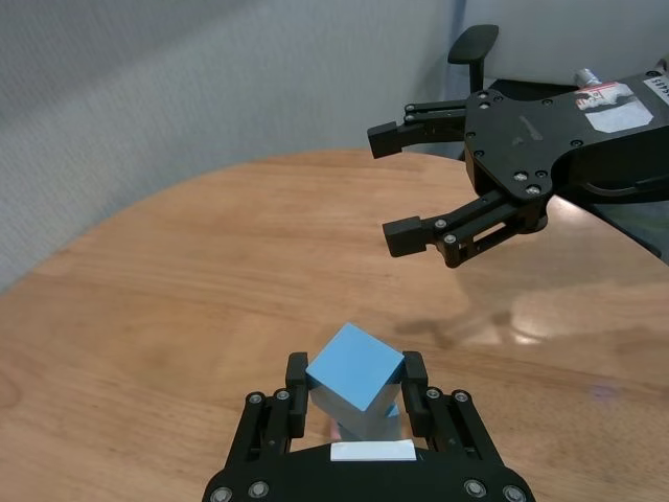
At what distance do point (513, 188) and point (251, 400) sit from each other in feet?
0.462

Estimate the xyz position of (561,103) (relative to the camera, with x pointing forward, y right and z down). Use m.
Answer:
(0.206, 0.118, -0.077)

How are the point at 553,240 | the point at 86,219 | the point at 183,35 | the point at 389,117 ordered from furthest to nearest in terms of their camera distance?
the point at 389,117 → the point at 183,35 → the point at 86,219 → the point at 553,240

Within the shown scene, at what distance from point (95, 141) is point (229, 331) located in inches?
10.17

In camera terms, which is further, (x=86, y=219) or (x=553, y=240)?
(x=86, y=219)

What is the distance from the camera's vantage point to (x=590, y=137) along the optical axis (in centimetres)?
18.7

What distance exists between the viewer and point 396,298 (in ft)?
1.016

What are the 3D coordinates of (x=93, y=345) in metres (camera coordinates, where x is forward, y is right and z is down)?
(0.320, -0.186, 0.071)

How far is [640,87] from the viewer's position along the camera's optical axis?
0.198 metres

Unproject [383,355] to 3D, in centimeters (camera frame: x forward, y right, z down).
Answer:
(16.2, 2.1, 3.9)

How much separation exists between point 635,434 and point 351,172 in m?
0.312

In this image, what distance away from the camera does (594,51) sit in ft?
3.426

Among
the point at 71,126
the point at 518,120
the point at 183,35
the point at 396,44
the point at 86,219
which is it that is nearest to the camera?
the point at 518,120

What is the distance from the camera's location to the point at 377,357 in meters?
0.161

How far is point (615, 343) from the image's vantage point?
26.1cm

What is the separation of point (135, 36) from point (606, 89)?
1.387 ft

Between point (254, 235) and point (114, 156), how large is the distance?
0.625 ft

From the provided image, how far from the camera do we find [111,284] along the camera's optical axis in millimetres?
365

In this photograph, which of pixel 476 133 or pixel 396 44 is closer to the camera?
pixel 476 133

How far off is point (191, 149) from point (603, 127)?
45.4 cm

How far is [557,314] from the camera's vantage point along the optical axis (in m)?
0.281

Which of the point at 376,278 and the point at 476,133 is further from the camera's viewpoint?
the point at 376,278

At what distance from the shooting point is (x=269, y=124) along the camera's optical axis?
2.067 ft
